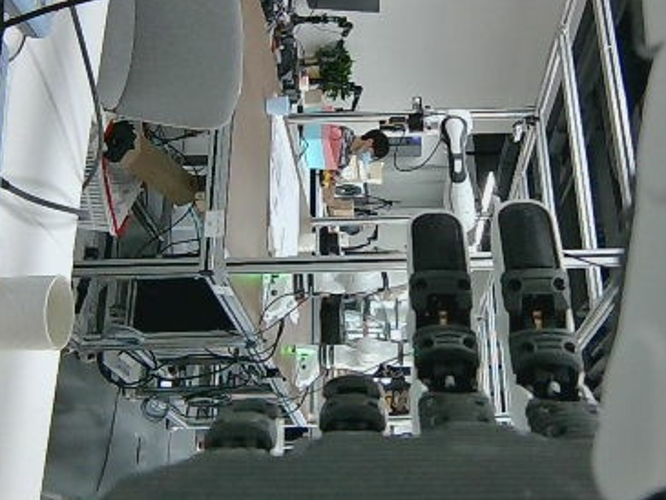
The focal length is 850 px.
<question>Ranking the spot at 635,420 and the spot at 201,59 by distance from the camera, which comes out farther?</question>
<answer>the spot at 201,59</answer>
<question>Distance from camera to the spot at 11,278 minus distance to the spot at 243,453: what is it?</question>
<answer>approx. 859mm</answer>
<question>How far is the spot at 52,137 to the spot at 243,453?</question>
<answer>approx. 1150mm</answer>
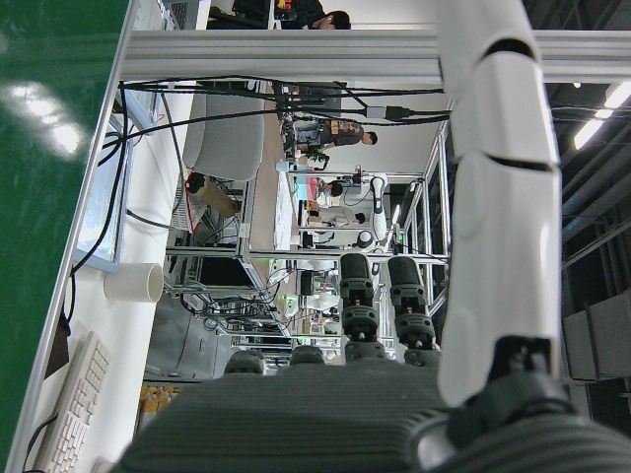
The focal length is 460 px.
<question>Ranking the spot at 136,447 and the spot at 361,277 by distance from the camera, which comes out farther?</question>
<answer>the spot at 361,277</answer>
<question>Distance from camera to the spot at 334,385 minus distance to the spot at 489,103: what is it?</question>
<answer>approx. 24mm</answer>
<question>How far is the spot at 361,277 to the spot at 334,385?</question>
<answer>approx. 155mm</answer>
